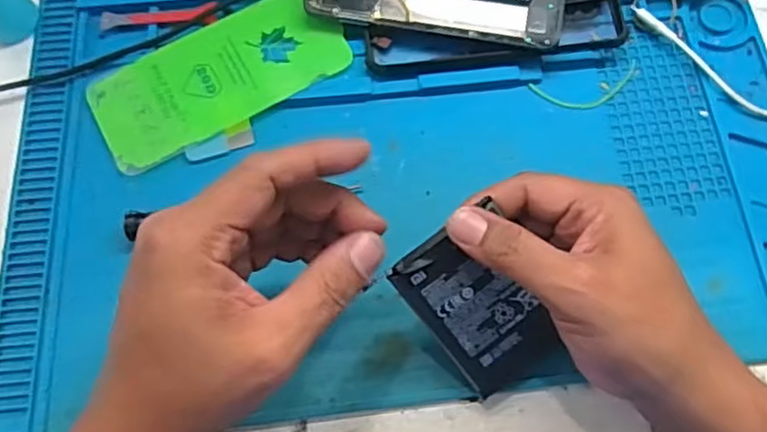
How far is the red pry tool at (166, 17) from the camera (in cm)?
44.0
